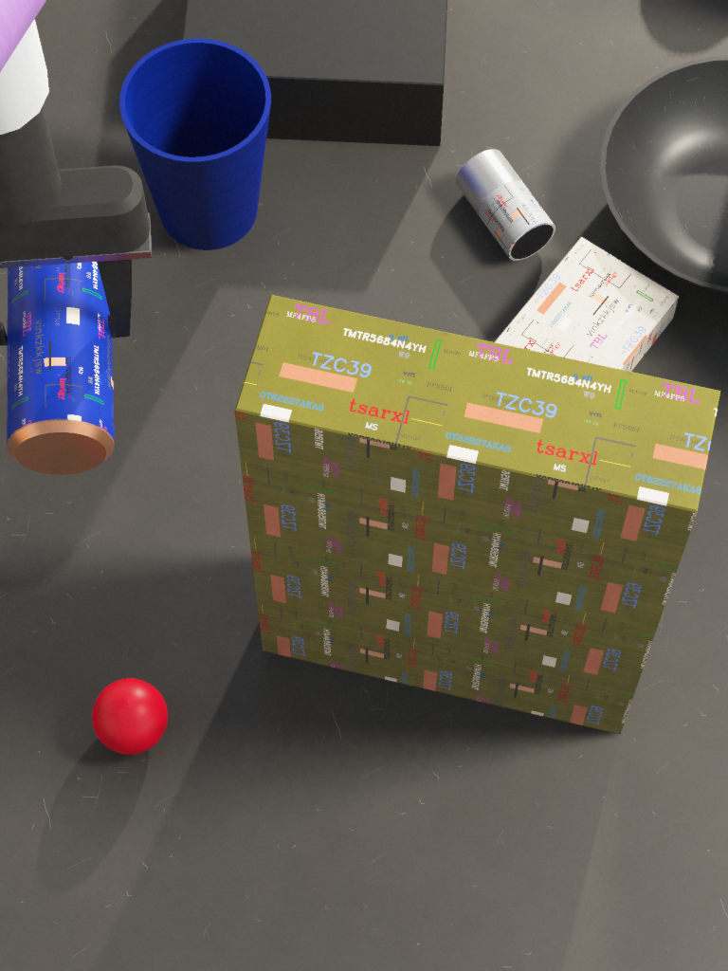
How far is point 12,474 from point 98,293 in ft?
0.55

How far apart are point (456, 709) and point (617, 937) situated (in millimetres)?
147

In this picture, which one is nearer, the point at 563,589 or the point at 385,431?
the point at 385,431

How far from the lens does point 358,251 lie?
123.1cm

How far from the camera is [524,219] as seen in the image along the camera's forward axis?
3.943 ft

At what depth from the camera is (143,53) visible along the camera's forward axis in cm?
129.6

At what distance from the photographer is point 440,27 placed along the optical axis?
122.6cm

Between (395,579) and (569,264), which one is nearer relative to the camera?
(395,579)

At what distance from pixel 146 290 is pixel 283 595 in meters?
0.27

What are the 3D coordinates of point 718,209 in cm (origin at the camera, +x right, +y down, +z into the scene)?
(21.5, -16.8, 124.0)

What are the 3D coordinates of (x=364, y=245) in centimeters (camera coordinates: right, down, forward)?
(0.0, -14.5, 123.3)

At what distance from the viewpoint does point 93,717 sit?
1.07 meters

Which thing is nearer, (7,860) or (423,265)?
(7,860)

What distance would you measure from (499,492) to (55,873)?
13.79 inches

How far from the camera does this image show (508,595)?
96.8cm

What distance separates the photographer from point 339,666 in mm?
1108

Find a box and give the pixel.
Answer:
(593,311)

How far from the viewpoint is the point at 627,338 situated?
1174 mm
